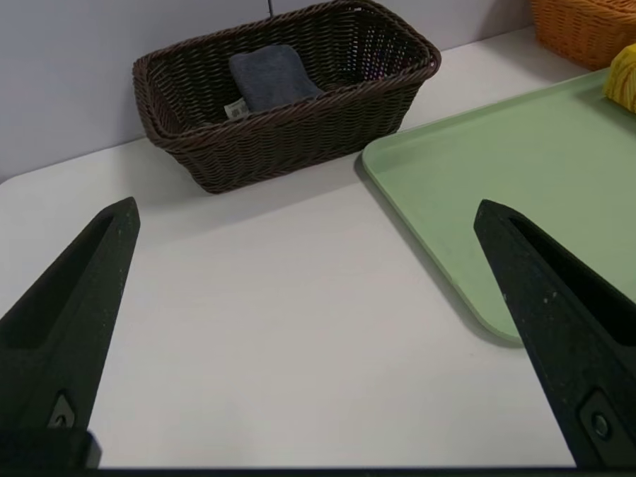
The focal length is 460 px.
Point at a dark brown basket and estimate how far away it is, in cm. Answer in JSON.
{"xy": [370, 60], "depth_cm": 55.5}
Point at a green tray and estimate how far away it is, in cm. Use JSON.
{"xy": [549, 152], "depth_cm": 45.7}
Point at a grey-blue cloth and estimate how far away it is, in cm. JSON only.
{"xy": [272, 79], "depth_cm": 51.5}
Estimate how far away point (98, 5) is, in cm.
49.5
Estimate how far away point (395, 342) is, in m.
0.35
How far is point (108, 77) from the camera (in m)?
0.55
